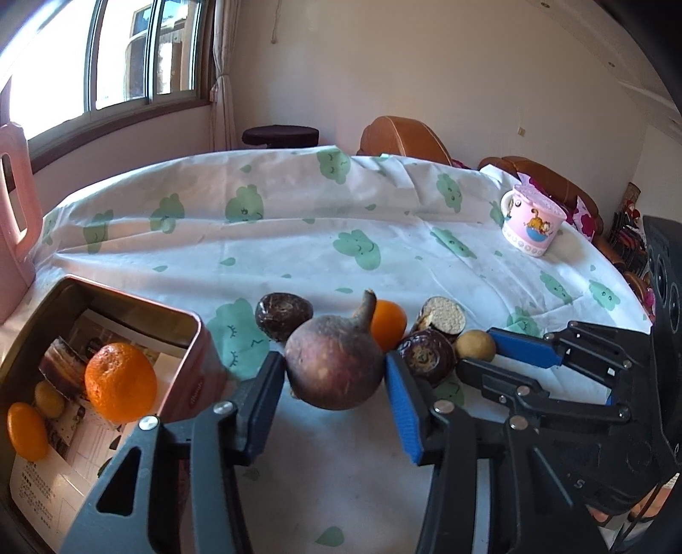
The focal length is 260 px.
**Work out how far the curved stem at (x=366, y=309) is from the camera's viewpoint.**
~12.9 centimetres

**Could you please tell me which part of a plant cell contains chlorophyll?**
Chlorophyll is found in the chloroplasts of a plant cell.

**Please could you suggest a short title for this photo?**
Robot Grippers at a Produce-Covered Table

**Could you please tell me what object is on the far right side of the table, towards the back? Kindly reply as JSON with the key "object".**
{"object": "pink cup"}

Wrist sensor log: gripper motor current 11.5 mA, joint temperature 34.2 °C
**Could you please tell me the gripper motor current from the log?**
The gripper motor current is 11.5 mA.

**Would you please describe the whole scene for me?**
Black robotic grippers with blue pads reach over a table covered with a white cloth that has a green cartoon pattern. A round, purplish-brown item with a stem is in front of them, with other fruit-like items nearby and a rectangular tin holding more on the left. Behind the table are brown leather seats, a dark stool and a bright window.

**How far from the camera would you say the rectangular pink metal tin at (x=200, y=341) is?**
~10.6 centimetres

